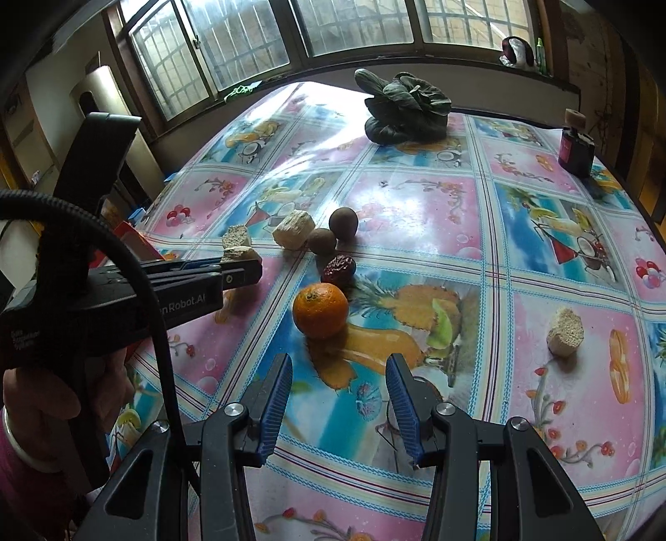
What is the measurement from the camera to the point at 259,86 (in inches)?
38.48

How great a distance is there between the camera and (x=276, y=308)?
0.18 m

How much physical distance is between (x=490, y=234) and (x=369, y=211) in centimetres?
10.9

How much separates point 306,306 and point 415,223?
0.12 meters

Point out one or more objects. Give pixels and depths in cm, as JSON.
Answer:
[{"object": "dimpled orange", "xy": [319, 310], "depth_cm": 14.1}]

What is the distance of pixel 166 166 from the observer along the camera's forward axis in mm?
1513

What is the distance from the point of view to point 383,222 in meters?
0.21

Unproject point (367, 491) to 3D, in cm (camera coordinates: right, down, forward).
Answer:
(1.6, 9.7, 10.0)

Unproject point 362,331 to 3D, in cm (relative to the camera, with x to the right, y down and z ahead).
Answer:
(1.7, 2.2, 15.5)

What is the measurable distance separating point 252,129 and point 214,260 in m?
0.33

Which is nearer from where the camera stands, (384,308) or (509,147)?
(384,308)

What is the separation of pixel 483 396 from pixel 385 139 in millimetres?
343

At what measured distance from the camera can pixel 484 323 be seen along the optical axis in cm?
13.7

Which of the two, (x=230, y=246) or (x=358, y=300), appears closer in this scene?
(x=358, y=300)

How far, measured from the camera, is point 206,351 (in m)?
0.17

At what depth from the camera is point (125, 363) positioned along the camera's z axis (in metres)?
0.18

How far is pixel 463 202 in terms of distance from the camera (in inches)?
8.07
